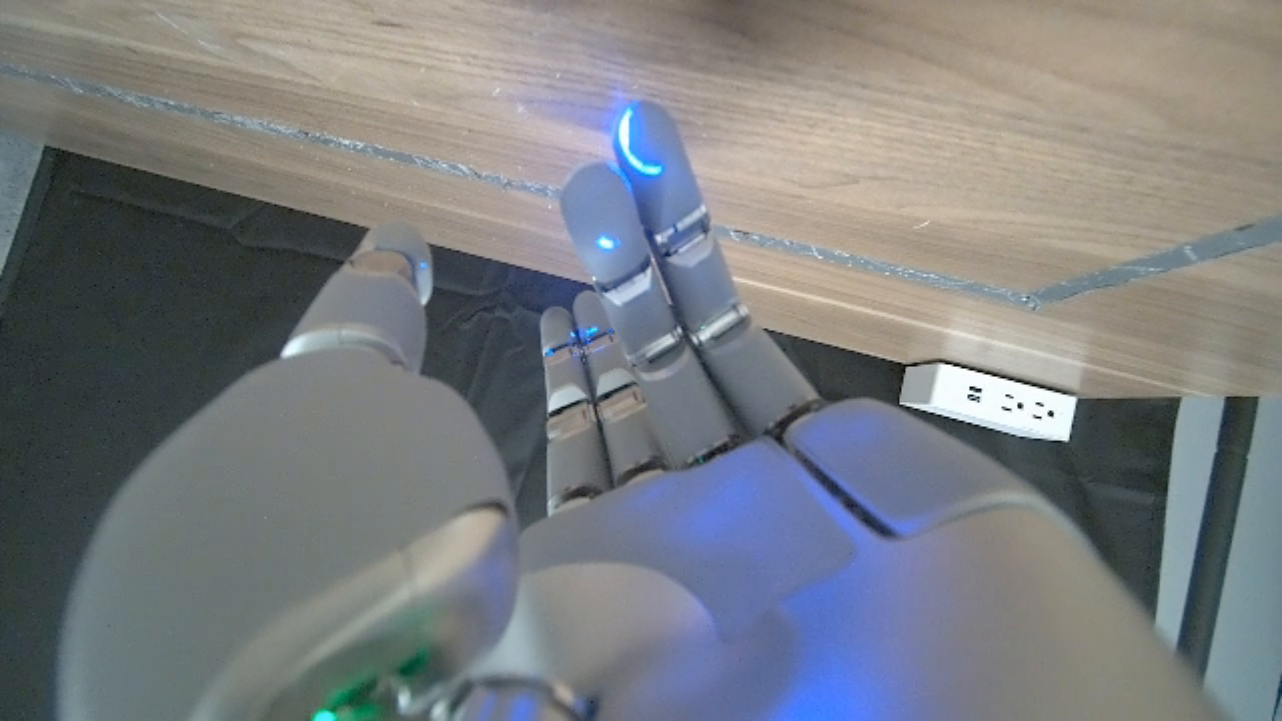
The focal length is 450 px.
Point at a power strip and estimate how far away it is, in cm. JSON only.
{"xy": [982, 399], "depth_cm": 45.5}
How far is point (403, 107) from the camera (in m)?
0.25
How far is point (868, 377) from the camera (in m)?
0.53
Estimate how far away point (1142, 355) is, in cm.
30.6
